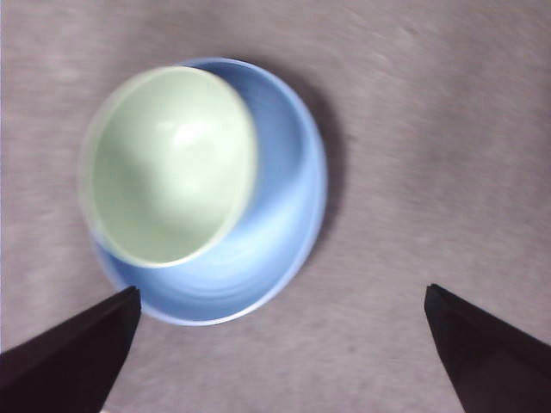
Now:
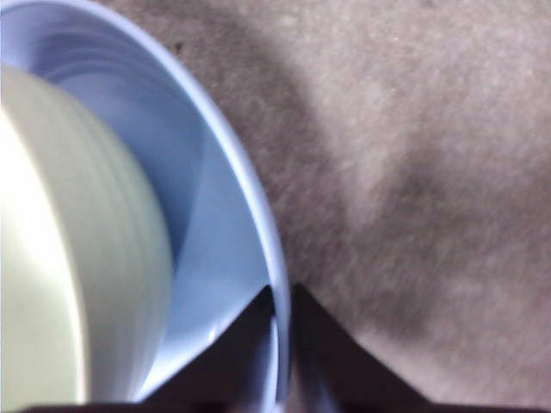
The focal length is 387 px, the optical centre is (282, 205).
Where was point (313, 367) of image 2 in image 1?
on the gripper
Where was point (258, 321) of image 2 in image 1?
on the gripper
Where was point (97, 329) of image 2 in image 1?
[99, 179]
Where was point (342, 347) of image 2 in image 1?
on the gripper
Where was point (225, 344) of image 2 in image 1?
on the gripper
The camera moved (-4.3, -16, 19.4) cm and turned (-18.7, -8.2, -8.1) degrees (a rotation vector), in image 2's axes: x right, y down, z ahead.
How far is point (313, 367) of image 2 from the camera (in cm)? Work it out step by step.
Match in image 1: it moves with the camera, so can't triangulate
Estimated depth ≈ 8.5 cm
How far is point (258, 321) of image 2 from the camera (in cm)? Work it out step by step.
Match in image 1: it moves with the camera, so can't triangulate
Estimated depth ≈ 9.7 cm
